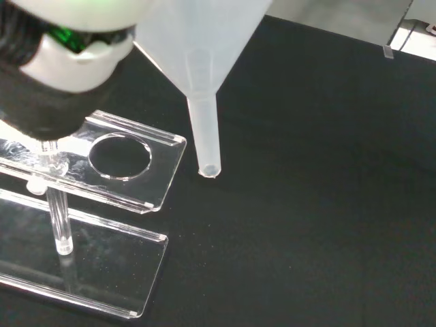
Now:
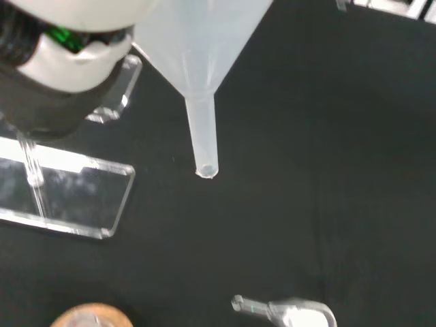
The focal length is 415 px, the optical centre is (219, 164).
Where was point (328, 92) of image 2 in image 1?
[376, 151]
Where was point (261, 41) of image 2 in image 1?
[304, 91]
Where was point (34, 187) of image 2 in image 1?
[62, 255]
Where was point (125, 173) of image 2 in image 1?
[157, 240]
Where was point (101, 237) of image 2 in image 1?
[128, 317]
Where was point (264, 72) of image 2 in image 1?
[308, 127]
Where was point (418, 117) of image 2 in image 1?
out of view
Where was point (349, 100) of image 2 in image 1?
[399, 161]
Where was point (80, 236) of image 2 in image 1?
[107, 314]
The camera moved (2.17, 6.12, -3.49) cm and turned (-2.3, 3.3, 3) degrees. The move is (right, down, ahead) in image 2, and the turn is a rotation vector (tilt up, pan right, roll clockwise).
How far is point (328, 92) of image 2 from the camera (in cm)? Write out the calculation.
In image 1: (376, 151)
Lens distortion: small
Without the rotation = (376, 151) rotated by (2.3, -3.3, -3) degrees = (348, 127)
Disparity in y = 127 − 92 = 35 px
Pixels from centre = 127 − 164 = -37 px
Depth = (focal length × move down − pixels from centre × move ahead) ÷ disparity = (415 × 6.12 − (-37) × (-3.49)) ÷ 35 = (2539.8 − 129.13) ÷ 35 = 2410.67 ÷ 35 = 68.9 cm
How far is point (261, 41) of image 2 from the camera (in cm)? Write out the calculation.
In image 1: (304, 91)
Lens distortion: small
Without the rotation = (304, 91) rotated by (2.3, -3.3, -3) degrees = (276, 71)
Disparity in y = 71 − 41 = 30 px
Pixels from centre = 71 − 164 = -93 px
Depth = (focal length × move down − pixels from centre × move ahead) ÷ disparity = (415 × 6.12 − (-93) × (-3.49)) ÷ 30 = (2539.8 − 324.57) ÷ 30 = 2215.23 ÷ 30 = 73.8 cm
